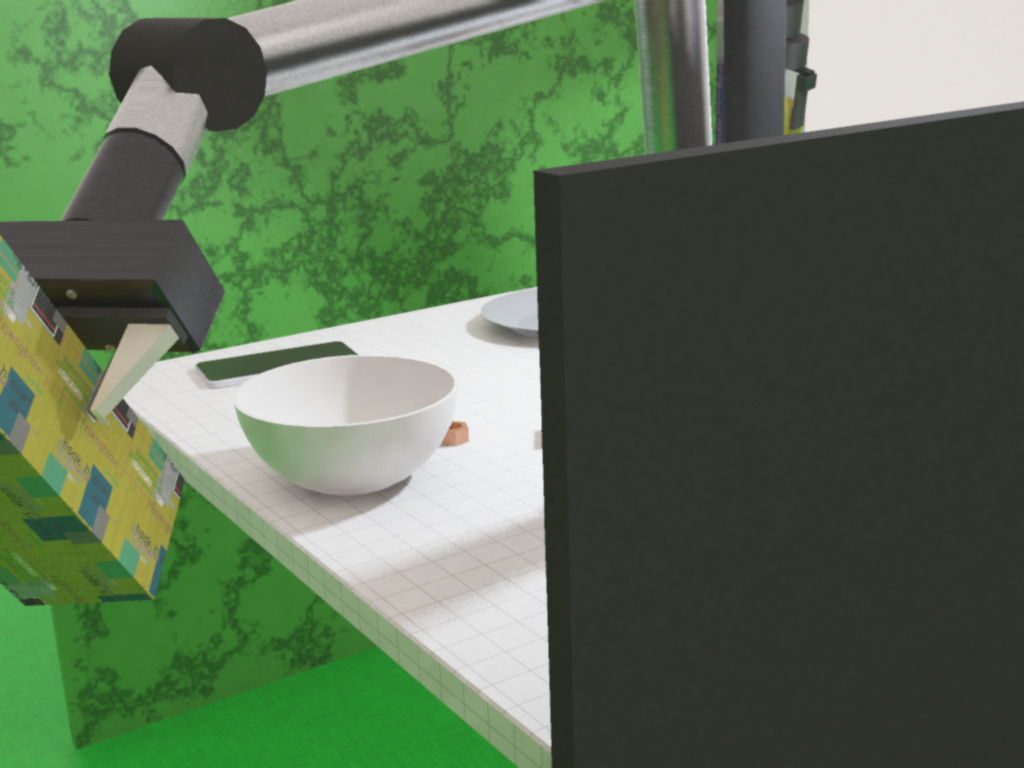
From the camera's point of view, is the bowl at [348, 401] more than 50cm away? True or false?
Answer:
true
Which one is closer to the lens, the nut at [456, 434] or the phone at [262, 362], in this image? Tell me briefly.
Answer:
Pretty sure it's the nut.
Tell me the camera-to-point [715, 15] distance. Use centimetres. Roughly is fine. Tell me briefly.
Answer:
Approximately 208cm.
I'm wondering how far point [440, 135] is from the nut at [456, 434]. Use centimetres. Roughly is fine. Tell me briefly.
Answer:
Roughly 85cm in a straight line.
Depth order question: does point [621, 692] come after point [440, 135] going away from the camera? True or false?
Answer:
false
